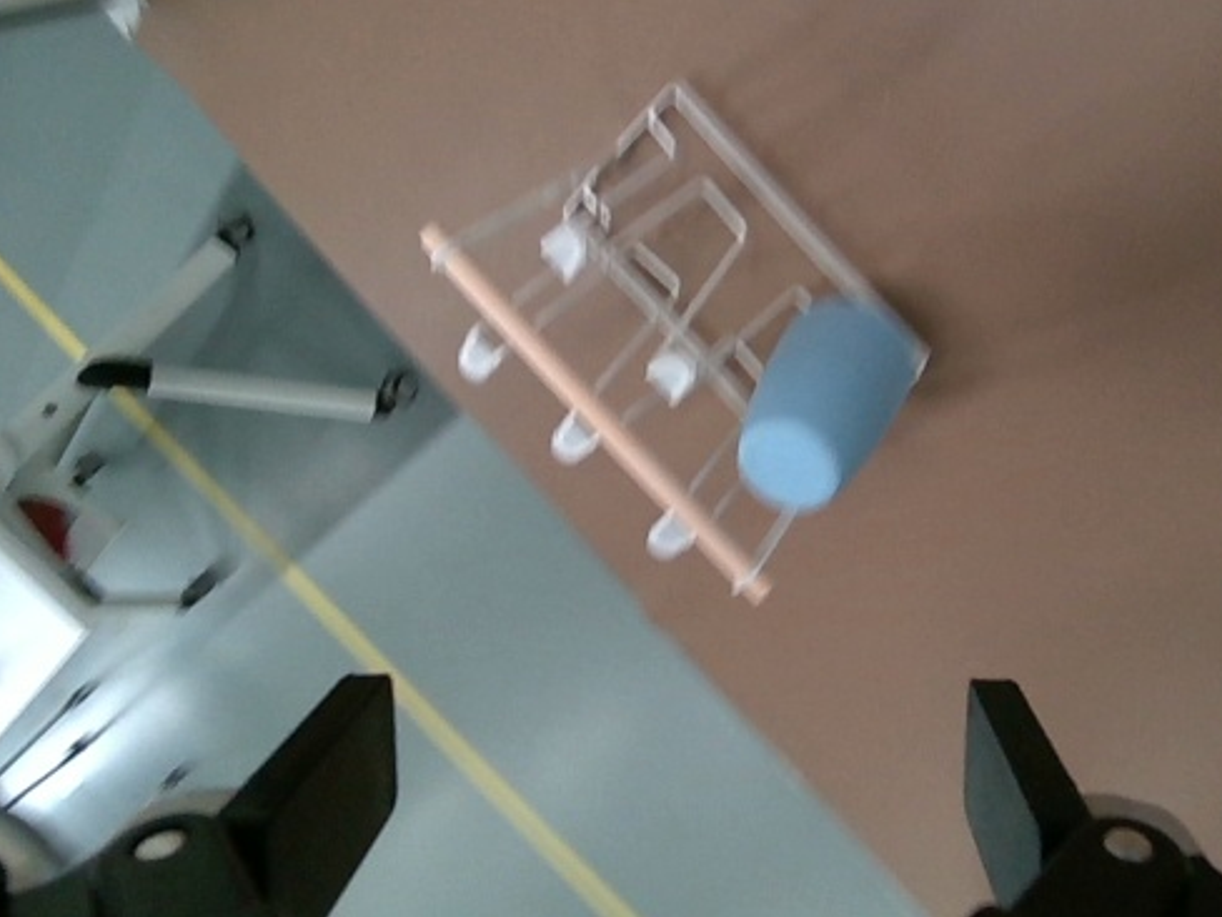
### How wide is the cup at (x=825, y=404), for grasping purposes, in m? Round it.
0.07m

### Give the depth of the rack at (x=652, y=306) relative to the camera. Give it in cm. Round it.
63cm

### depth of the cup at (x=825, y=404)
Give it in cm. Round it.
47cm

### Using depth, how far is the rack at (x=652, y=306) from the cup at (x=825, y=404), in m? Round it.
0.19m

